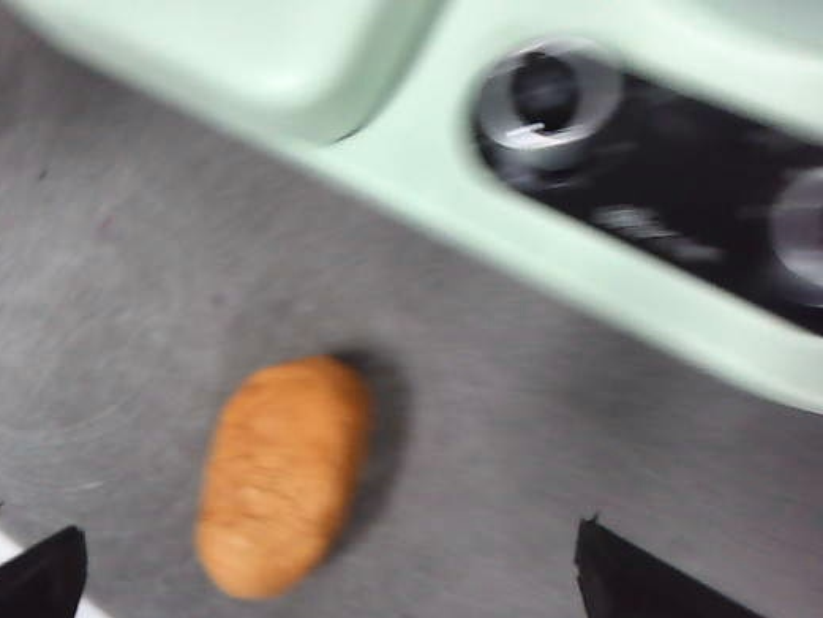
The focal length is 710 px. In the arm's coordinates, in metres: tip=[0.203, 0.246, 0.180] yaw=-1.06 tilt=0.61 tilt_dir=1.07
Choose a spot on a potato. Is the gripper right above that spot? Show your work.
Potato: at (281, 476)
Spot straight below the gripper: (474, 510)
Offset right in the picture ≈ -0.058 m
Offset up in the picture ≈ 0.012 m
Picture right, in the arm's axes = (cos(yaw), sin(yaw)) = (cos(-1.06), sin(-1.06)) = (0.489, -0.872)
Picture up, in the arm's axes = (-sin(yaw), cos(yaw)) = (0.872, 0.489)
Move = offset right · picture right + offset up · picture up = -0.058 · (0.489, -0.872) + 0.012 · (0.872, 0.489) = (-0.018, 0.056) m
Target = tip + move = (0.203, 0.246) + (-0.018, 0.056) = (0.185, 0.302) m
Distance to move = √((-0.018)² + 0.056²) = 0.059 m
Lined up (within 0.02 m)? 0.059 ≥ 0.02, so no
